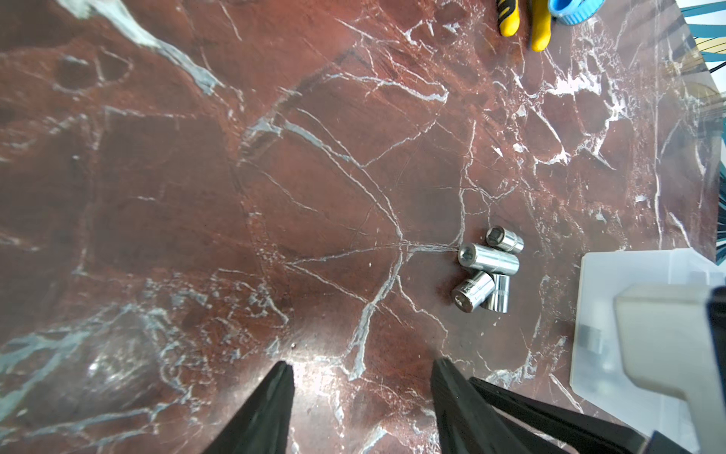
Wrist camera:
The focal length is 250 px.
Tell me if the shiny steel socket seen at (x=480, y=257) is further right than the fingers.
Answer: yes
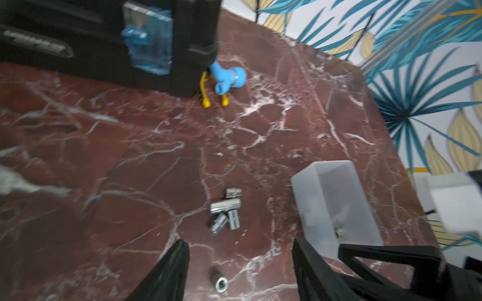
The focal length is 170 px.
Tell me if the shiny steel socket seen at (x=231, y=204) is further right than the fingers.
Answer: no
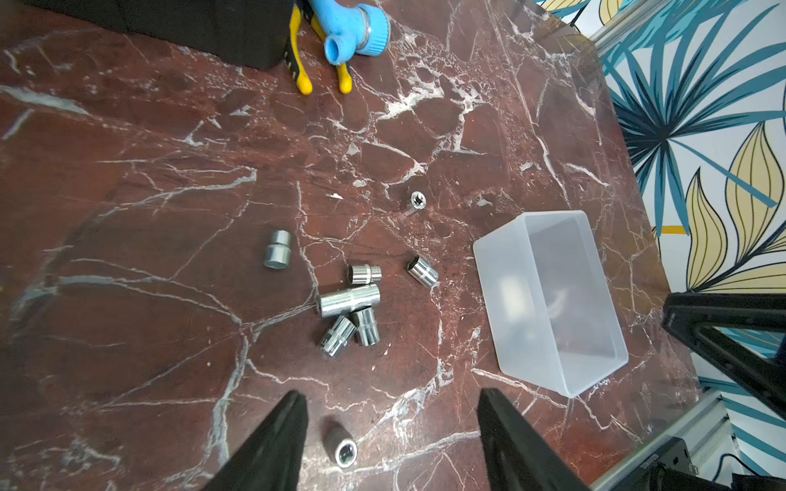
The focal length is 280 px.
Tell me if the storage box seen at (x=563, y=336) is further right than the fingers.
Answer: yes
